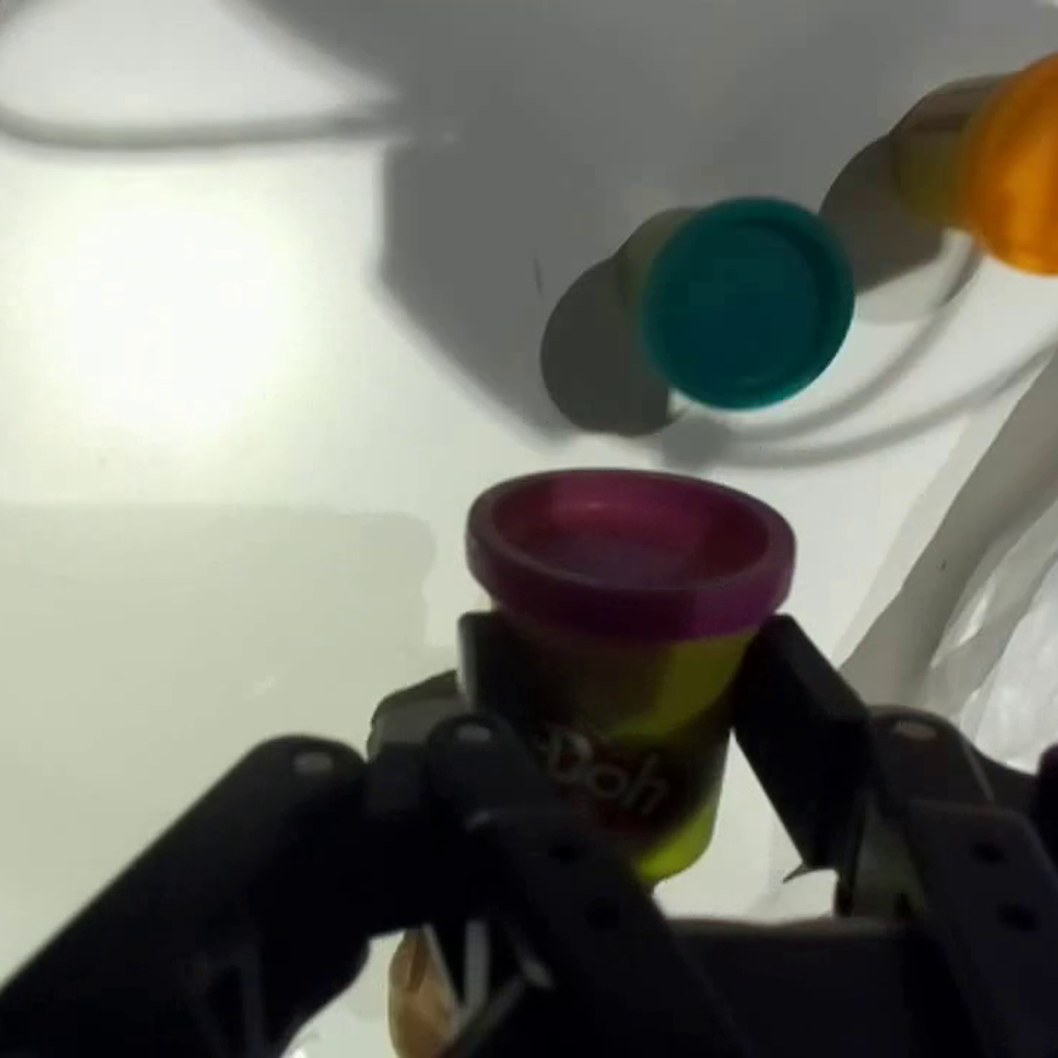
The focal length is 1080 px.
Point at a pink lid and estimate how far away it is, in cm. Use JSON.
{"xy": [616, 553], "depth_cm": 18.3}
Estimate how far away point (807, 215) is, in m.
0.252
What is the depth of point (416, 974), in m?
0.307
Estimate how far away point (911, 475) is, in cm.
33.7
